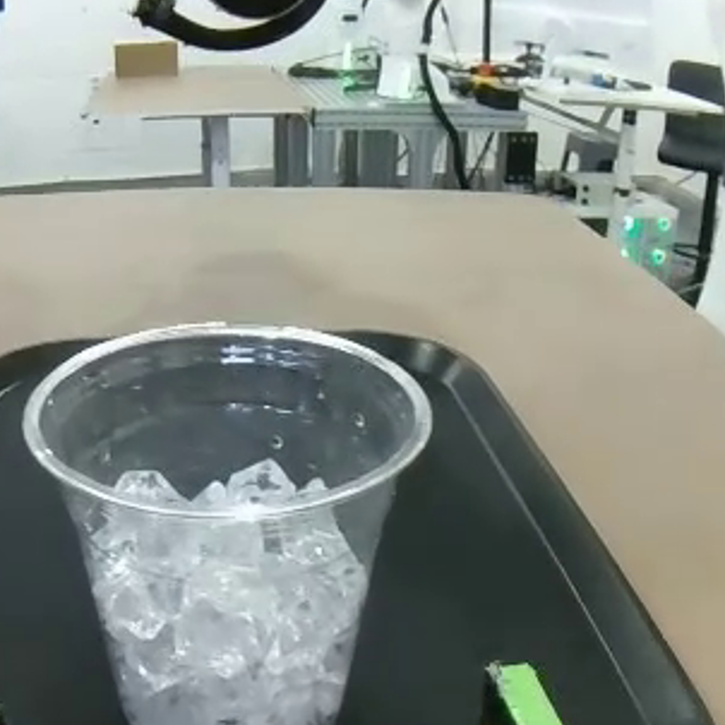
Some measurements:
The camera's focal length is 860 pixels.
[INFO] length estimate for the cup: 11cm.
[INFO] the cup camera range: 18cm.
